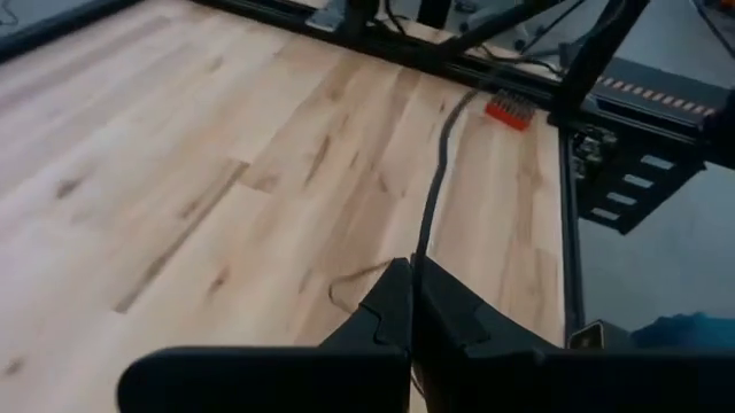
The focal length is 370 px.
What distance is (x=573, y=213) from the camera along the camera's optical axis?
0.461 meters

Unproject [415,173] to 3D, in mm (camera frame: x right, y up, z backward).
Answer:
(56, 45, -464)

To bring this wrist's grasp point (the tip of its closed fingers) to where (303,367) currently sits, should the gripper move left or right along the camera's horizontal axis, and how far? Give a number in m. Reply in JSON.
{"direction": "left", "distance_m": 0.016}

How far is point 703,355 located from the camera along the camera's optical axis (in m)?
0.035

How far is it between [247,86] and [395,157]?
0.237 metres

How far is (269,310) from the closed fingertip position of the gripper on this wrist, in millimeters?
253

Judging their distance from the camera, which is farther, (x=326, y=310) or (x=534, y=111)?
(x=534, y=111)

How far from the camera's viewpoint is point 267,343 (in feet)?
1.026

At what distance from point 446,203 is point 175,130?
0.338 m

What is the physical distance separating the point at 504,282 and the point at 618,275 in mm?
1304

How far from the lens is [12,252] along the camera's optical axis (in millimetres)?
333

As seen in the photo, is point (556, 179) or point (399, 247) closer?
point (399, 247)

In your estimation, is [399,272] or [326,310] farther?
[326,310]

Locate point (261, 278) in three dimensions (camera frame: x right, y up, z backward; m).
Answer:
(-0.102, -0.064, -0.348)

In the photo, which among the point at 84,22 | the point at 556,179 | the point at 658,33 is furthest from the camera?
the point at 658,33

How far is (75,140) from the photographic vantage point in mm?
413

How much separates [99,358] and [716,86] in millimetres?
3492

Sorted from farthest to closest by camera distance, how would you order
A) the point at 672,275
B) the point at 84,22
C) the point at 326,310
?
the point at 672,275 → the point at 84,22 → the point at 326,310

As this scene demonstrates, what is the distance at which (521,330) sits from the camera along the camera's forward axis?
0.206ft

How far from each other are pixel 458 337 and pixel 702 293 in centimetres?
186.7

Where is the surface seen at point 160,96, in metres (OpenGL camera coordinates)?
(-0.274, 0.147, -0.481)

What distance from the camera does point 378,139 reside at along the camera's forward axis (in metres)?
0.495

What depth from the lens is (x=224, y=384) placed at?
34 mm

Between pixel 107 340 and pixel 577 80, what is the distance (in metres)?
0.657

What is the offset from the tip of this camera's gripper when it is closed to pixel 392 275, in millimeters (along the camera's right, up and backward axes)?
(-5, 3, 20)

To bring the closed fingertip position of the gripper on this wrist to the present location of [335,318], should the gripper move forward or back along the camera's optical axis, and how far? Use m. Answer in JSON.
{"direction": "forward", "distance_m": 0.225}

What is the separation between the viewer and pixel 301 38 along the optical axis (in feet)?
2.072
